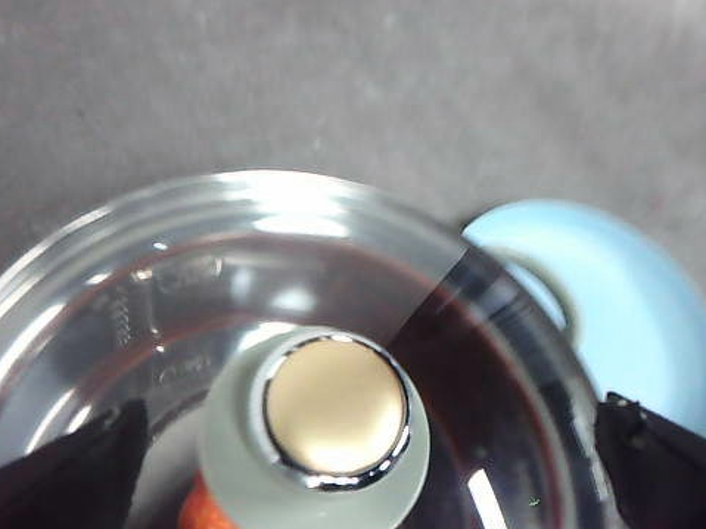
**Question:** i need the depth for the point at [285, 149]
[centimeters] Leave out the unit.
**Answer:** 48.3

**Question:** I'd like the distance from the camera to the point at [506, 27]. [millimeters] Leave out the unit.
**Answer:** 615

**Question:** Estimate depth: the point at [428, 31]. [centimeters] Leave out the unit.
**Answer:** 58.6

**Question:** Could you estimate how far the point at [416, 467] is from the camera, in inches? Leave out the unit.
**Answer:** 8.0

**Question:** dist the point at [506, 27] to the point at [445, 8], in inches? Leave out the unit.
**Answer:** 2.3

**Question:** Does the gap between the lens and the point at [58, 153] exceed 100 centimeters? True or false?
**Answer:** False.

